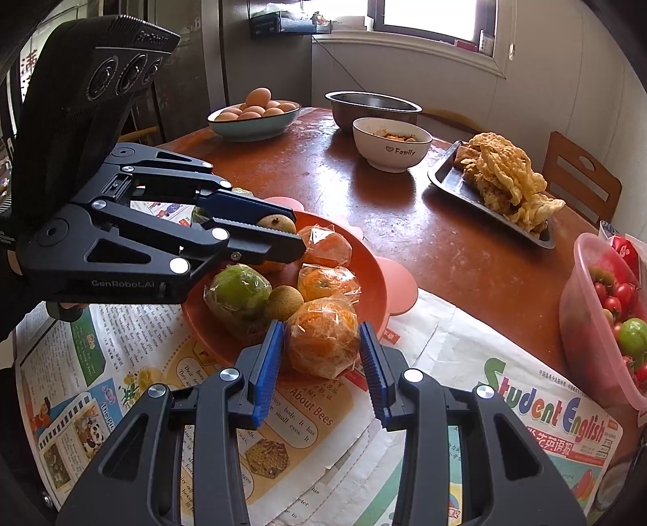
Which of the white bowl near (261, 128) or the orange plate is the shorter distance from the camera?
the orange plate
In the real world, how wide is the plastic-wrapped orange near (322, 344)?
approximately 0.033 meters
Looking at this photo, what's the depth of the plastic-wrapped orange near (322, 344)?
approximately 0.106 meters
